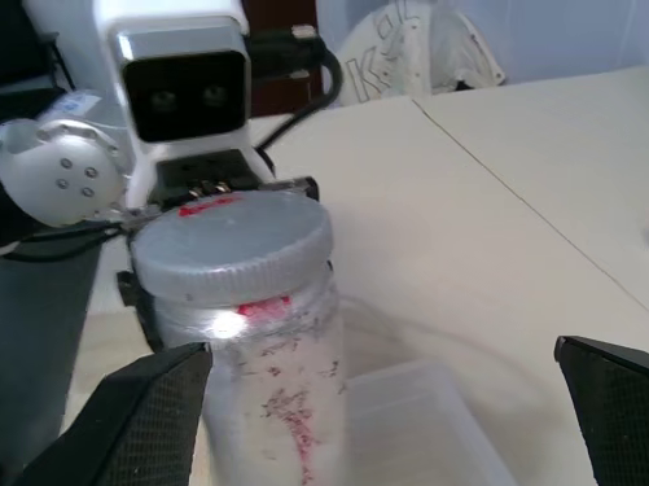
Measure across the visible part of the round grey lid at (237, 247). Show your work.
True span ≈ 4.9 cm
Endpoints: (135, 265), (331, 232)
Span in the image = √((331 - 135)² + (265 - 232)²) = 199 px
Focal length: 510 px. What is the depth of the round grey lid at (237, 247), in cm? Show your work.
Depth = focal length · true span / span in the image = 510 · 4.9 / 199 = 12.6 cm
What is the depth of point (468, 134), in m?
0.661
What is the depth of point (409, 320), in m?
0.383
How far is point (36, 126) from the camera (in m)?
0.264
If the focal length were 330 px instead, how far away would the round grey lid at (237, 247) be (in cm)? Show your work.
Depth = focal length · true span / span in the image = 330 · 4.9 / 199 = 8.1 cm
